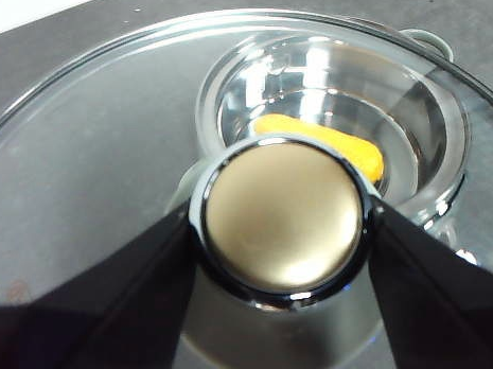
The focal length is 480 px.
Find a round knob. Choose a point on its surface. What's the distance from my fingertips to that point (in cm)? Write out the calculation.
Where the fingertips would meet: at (280, 212), depth ~ 13.3 cm
Round knob: at (284, 217), depth ~ 10.5 cm
Ahead = object depth - fingertip depth = 10.5 - 13.3 = -2.8 cm
Right of the fingertips ~ 0.1 cm
Down from the fingertips ~ -0.4 cm
Straight-line distance = sqrt(ahead**2 + right**2 + down**2) = sqrt((-2.8)**2 + 0.1**2 + (-0.4)**2) = 2.8 cm
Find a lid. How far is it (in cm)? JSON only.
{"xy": [78, 168], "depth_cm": 53.8}
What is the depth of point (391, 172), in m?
0.46
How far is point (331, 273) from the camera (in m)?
0.10
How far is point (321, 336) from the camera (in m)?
0.12
